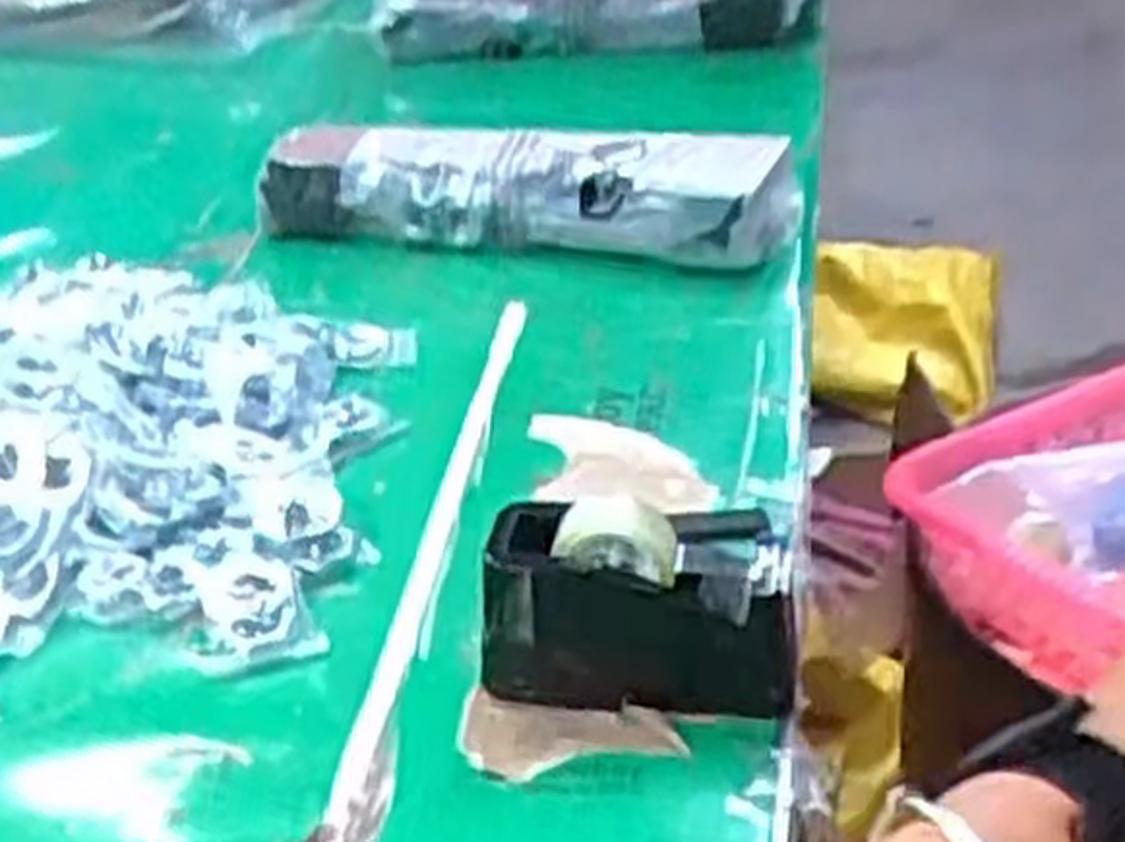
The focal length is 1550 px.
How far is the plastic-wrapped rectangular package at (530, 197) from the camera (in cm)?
90.4
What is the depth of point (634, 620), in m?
0.554
